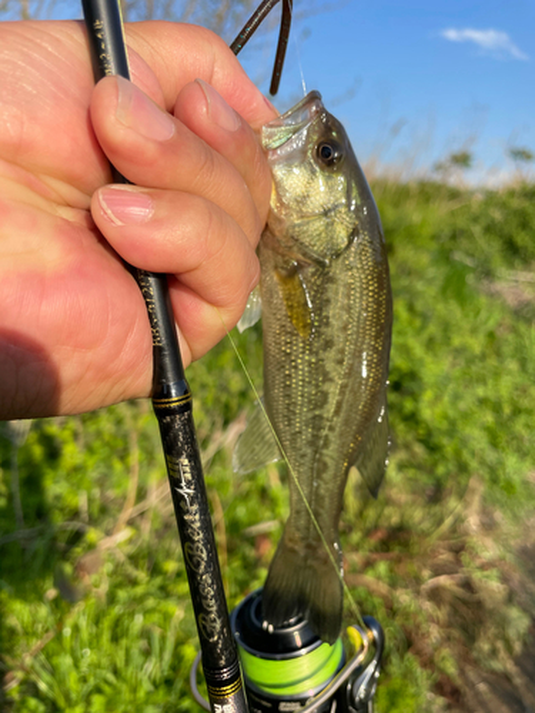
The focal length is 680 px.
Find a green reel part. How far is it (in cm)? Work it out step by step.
Position in the image: (294, 670)
Edges: (246, 676), (343, 662)
Span in the image = sqrt((343 - 246)**2 + (676 - 662)**2) = 98 px
Actual span ~ 4.2 cm
Depth = focal length * actual span / span in the image = 680 * 4.2 / 98 = 29.1 cm
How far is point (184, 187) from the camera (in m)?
0.251
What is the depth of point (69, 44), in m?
0.256
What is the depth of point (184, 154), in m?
0.242
